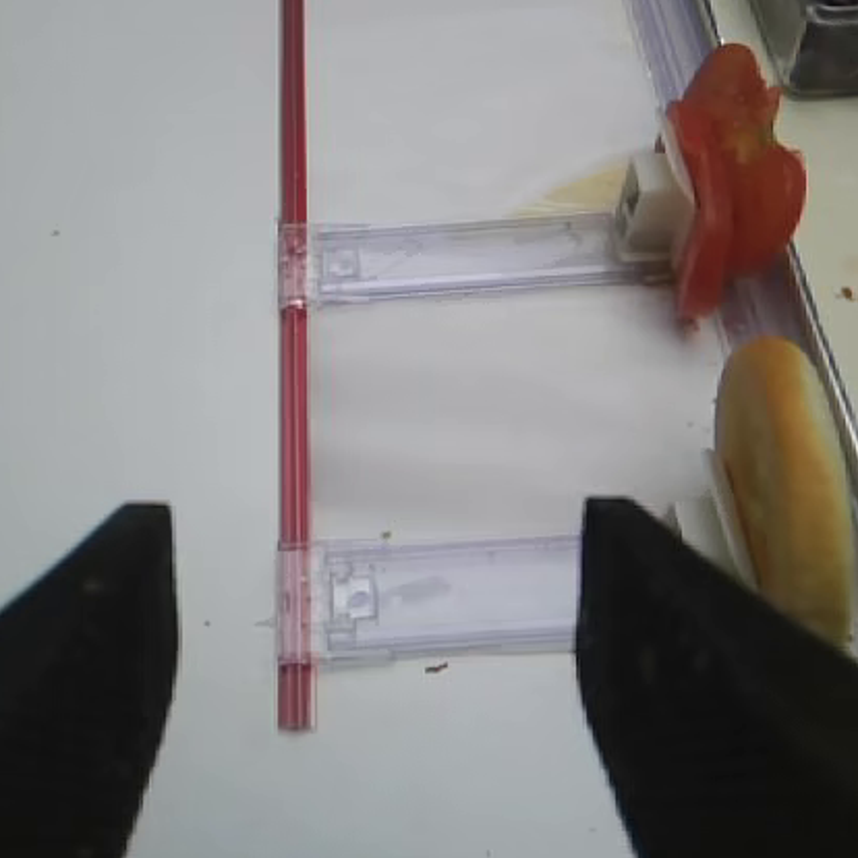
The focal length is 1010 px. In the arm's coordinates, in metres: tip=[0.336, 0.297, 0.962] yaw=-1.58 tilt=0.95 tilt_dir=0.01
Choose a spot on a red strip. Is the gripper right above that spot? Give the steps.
Red strip: at (295, 301)
Going straight down, the gripper lands at: (392, 823)
Gap right in the image ≈ -0.034 m
Gap up in the image ≈ 0.185 m
Image right, in the arm's axes = (cos(yaw), sin(yaw)) = (cos(-1.58), sin(-1.58)) = (-0.009, -1.000)
Image up, in the arm's axes = (-sin(yaw), cos(yaw)) = (1.000, -0.009)
Move = gap right × image right + gap up × image up = -0.034 × (-0.009, -1.000) + 0.185 × (1.000, -0.009) = (0.185, 0.032) m
New position = tip + move = (0.336, 0.297) + (0.185, 0.032) = (0.521, 0.329) m
Distance to move = √(0.185² + 0.032²) = 0.188 m
Lined up (within 0.02 m)? 0.188 ≥ 0.02, so no
